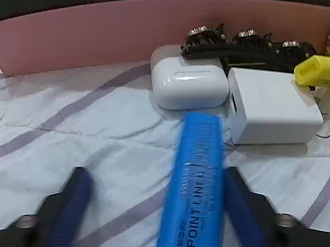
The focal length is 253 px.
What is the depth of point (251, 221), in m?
0.077
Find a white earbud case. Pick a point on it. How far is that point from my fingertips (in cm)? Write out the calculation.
Where the fingertips would meet: at (153, 172), depth: about 13.1 cm
White earbud case: at (188, 80), depth: about 13.1 cm
Ahead = object depth - fingertip depth = 13.1 - 13.1 = 0.0 cm
Right of the fingertips: about 1.8 cm
Down from the fingertips: about -4.8 cm
Distance = sqrt(ahead^2 + right^2 + down^2) = sqrt(0.0^2 + 1.8^2 + (-4.8)^2) = 5.1 cm
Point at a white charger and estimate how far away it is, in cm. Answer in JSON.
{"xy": [272, 106], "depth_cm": 11.8}
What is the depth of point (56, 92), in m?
0.143
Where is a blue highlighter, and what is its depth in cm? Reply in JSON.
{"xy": [193, 217], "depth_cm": 9.4}
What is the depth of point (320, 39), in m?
0.158
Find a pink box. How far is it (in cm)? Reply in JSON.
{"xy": [143, 30], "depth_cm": 14.0}
